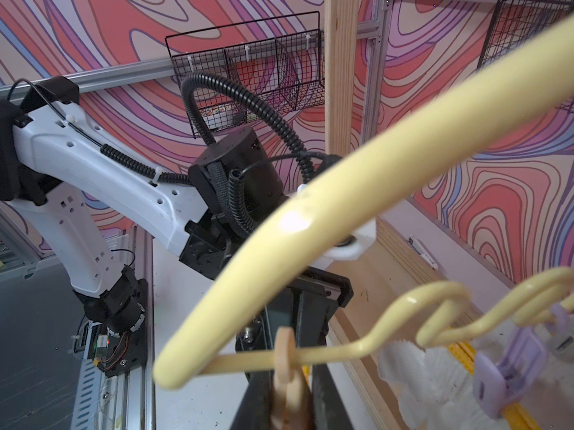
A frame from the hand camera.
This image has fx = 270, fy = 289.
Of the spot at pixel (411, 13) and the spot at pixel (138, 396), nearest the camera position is the spot at pixel (138, 396).
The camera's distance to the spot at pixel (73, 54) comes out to 22.1 inches.
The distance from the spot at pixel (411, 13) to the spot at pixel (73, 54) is 29.2 inches.
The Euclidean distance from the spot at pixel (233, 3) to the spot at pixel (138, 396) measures 29.3 inches.
